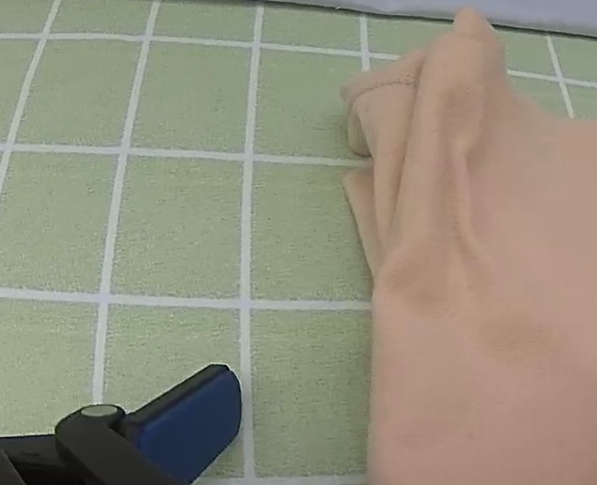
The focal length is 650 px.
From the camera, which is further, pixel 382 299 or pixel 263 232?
pixel 263 232

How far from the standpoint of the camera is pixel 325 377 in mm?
165

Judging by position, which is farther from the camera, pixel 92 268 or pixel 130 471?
pixel 92 268

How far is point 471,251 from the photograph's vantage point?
161mm

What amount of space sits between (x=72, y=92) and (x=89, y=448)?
13.8 centimetres

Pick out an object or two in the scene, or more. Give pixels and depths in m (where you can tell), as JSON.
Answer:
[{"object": "peach garment", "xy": [585, 282]}, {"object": "green checked bed sheet", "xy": [17, 195], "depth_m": 0.179}]

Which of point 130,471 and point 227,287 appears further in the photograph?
point 227,287

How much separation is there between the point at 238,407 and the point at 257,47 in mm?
123

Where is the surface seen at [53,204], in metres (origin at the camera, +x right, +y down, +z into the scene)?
(-0.071, -0.010, 0.179)

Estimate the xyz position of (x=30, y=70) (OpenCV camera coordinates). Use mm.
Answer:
(-92, -55, 200)

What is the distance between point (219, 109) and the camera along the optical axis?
0.201 meters

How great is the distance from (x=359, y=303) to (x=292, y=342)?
0.070 ft

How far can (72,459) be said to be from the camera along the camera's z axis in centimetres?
9.0

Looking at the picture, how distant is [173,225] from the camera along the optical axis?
0.181 m

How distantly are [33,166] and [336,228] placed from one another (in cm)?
9.3

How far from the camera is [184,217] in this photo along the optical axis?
0.182 metres

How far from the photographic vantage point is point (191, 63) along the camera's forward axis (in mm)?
209

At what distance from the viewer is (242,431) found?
0.157 meters
